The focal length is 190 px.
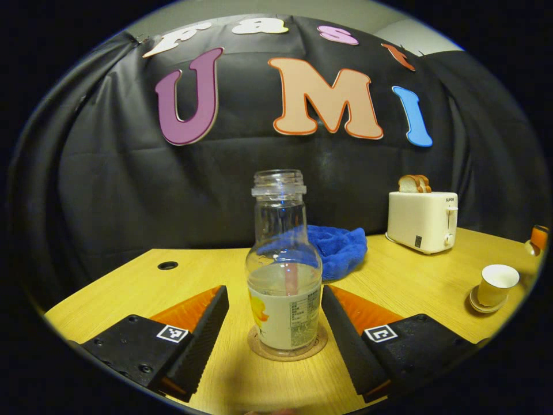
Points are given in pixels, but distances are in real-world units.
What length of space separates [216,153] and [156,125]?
0.725 feet

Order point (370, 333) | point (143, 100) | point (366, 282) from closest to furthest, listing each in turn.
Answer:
1. point (370, 333)
2. point (366, 282)
3. point (143, 100)

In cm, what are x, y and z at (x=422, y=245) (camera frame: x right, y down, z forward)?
(33.7, 9.8, 31.9)

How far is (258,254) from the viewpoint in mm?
120

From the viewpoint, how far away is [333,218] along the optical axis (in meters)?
0.486

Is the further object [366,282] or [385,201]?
[385,201]

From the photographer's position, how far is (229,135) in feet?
1.356

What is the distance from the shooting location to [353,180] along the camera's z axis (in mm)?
466

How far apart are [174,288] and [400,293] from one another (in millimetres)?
383

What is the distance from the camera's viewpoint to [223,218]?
1.518 ft

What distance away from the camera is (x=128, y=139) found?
0.381m

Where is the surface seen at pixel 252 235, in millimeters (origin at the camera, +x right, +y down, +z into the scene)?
(-64, 85, 485)

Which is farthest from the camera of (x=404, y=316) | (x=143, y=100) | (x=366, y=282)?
(x=143, y=100)

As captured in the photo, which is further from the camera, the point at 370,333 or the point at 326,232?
the point at 326,232

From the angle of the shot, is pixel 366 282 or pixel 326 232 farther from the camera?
pixel 326 232

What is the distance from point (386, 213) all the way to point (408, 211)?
126 millimetres

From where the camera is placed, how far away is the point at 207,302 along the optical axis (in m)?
0.112

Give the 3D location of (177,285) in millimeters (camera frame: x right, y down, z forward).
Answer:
(-185, 164, 280)

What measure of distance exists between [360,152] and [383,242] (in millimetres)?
294

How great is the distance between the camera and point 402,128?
446 millimetres

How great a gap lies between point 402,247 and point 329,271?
26.7 centimetres

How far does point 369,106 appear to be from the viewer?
0.426 metres

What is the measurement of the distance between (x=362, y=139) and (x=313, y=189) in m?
0.222
